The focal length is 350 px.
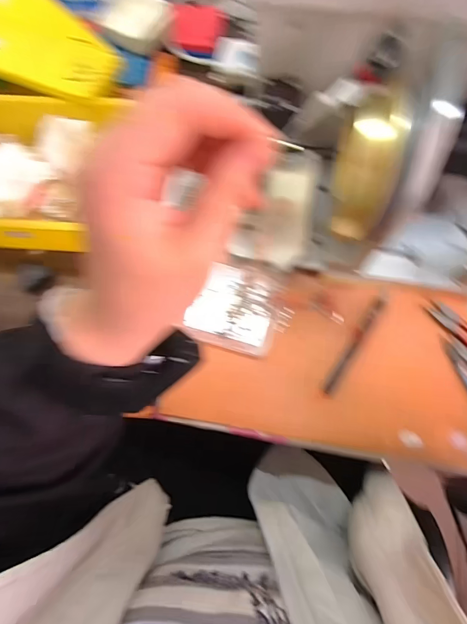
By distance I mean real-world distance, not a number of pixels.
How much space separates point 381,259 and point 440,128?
19.6cm

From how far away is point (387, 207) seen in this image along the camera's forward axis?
0.838ft

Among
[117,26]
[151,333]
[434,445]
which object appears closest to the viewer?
[151,333]

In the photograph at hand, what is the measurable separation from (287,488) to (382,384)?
0.564 feet

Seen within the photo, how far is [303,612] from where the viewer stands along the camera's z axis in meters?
0.220

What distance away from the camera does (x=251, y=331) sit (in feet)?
1.288

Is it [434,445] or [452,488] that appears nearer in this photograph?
[452,488]

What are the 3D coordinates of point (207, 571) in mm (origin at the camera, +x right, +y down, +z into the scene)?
(-20, 203, 276)

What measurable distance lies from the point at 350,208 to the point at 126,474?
1.249ft

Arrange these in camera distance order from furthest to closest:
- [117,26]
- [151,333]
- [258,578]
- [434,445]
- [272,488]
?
1. [117,26]
2. [272,488]
3. [434,445]
4. [258,578]
5. [151,333]

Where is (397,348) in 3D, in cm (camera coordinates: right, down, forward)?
(17.7, 4.0, 38.0)

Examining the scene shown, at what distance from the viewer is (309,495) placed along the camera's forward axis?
414mm

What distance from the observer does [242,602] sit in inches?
9.11

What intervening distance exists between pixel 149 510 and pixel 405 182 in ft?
1.157

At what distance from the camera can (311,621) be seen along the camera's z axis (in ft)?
0.695

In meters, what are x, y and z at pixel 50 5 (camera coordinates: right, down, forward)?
(-0.242, -0.404, 0.463)

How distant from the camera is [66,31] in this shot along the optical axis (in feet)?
1.491

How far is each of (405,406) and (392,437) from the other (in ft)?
0.113

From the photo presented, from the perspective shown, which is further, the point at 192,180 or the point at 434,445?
the point at 434,445

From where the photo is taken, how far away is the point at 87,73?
41.8 cm

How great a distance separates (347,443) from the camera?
0.360 meters

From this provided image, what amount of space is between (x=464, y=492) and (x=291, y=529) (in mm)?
146

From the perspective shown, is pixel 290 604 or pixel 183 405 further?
pixel 183 405
